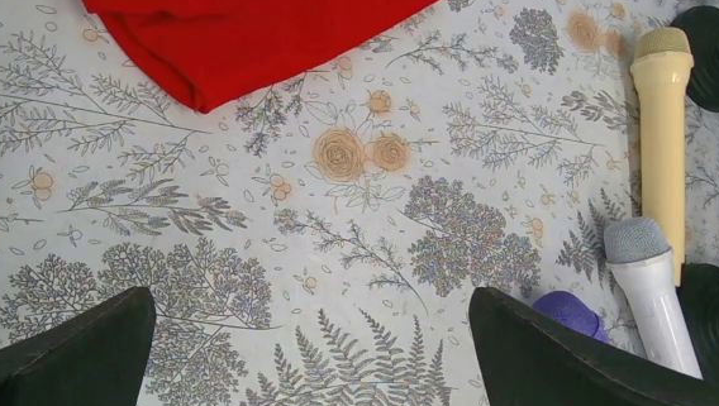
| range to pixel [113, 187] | 319 mm |
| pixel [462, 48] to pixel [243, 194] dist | 226 mm |
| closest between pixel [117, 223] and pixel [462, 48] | Pixel [117, 223] |
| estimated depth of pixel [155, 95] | 341 mm |
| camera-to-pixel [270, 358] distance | 339 mm |
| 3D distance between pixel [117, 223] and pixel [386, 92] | 216 mm |
